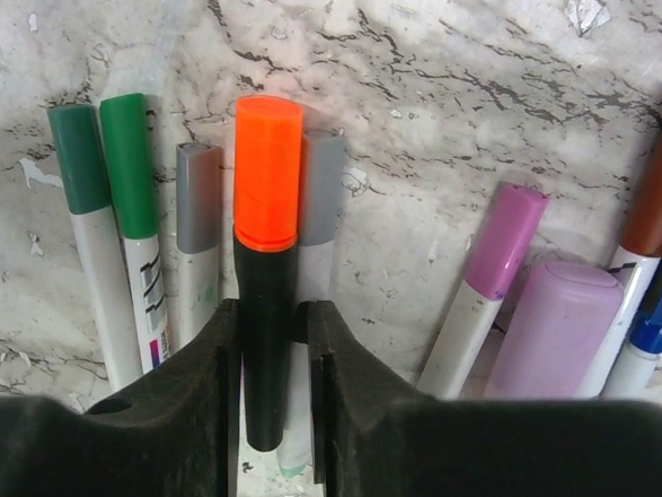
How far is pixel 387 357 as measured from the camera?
0.163m

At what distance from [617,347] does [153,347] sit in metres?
0.141

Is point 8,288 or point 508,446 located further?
point 8,288

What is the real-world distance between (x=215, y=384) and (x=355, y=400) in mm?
32

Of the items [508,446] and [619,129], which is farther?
[619,129]

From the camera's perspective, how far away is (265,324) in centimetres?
13.2

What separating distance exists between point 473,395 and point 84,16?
0.163m

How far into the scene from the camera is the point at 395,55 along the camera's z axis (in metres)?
0.126

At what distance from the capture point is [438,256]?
147mm

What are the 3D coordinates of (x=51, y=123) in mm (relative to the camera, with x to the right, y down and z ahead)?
(-78, -35, 131)

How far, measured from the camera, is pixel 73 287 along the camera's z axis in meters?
0.164

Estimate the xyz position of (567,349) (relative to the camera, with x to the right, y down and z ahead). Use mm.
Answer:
(64, 27, 135)

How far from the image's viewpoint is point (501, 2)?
11.9cm

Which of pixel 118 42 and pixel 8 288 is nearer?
pixel 118 42

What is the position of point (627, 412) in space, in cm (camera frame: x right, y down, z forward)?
(2.0, 1.1, 3.5)

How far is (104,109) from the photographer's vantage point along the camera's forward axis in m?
0.127

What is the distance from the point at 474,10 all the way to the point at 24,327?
179 mm

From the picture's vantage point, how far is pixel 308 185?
0.412ft

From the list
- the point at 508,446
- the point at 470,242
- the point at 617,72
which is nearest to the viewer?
the point at 508,446

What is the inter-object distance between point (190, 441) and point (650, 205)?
0.402ft

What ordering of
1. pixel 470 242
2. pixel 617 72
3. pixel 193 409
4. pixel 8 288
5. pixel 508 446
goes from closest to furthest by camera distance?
pixel 508 446
pixel 193 409
pixel 617 72
pixel 470 242
pixel 8 288

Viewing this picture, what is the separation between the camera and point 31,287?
16.5cm

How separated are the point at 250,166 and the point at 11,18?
0.279 feet
